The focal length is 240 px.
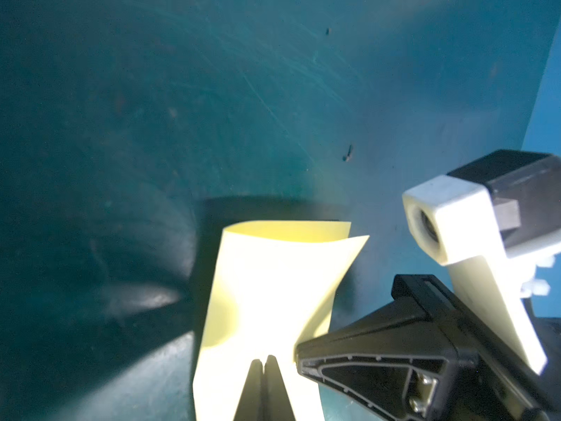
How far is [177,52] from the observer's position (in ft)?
0.26

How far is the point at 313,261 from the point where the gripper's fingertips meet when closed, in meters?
0.06

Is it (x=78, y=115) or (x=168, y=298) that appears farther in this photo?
(x=168, y=298)

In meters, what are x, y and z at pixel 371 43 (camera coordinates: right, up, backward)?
(0.052, 0.089, -0.144)

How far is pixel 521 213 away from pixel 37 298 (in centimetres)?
16.8

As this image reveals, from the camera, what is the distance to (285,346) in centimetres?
14.1

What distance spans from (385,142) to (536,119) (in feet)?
1.62

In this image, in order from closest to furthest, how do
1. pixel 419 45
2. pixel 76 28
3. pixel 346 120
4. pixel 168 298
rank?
pixel 76 28 < pixel 168 298 < pixel 346 120 < pixel 419 45

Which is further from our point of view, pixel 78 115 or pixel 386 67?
pixel 386 67

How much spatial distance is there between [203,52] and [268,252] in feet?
0.27

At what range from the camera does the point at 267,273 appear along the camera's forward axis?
0.12 meters

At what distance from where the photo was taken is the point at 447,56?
0.21 metres

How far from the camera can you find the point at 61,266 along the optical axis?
66 mm

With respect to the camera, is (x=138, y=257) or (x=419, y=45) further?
(x=419, y=45)

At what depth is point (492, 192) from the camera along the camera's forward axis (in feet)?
0.30

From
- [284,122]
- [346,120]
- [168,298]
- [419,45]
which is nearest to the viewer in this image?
[168,298]

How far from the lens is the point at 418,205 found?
0.11 meters

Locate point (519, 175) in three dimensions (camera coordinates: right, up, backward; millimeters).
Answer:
(87, 12, -93)

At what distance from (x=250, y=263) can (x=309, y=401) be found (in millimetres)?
127

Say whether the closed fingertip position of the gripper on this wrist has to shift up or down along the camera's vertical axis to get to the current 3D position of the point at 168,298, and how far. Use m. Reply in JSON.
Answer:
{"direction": "up", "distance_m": 0.022}

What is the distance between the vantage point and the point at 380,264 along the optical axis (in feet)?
0.66

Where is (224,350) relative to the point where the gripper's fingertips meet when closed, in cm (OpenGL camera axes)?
(-2.0, -0.9, -1.9)

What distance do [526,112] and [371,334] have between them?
21.77 inches

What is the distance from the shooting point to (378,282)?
0.21m

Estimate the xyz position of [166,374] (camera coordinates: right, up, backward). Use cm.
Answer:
(-4.9, -6.5, -9.3)

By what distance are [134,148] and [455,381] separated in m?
0.18

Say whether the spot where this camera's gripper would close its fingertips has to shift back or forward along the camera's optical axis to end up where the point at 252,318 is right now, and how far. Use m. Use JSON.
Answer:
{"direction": "forward", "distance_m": 0.028}
